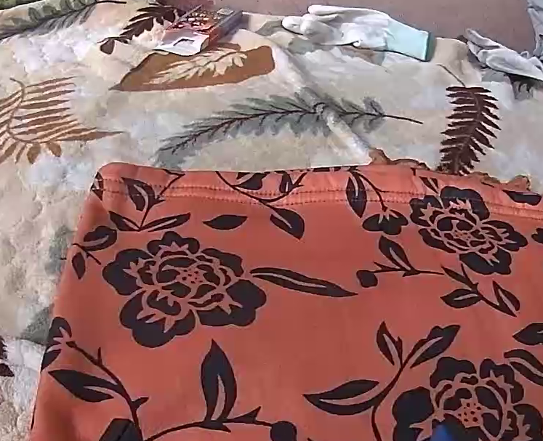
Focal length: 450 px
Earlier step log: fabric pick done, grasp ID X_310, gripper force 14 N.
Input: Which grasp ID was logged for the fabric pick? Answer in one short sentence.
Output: The logged grasp ID was X_310.
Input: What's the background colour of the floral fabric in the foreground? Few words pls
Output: Orange-red
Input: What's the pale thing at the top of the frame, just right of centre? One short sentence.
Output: It's a white work glove with a pale blue-green cuff.
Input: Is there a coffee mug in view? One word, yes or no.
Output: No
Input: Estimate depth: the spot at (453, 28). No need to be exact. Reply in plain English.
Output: The camera is 54 centimeters from the spot at (453, 28).
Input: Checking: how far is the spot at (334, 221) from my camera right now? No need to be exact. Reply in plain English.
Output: The camera is 26 centimeters from the spot at (334, 221).
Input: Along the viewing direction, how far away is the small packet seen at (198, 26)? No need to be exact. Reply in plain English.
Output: Somewhere near 49 centimeters.
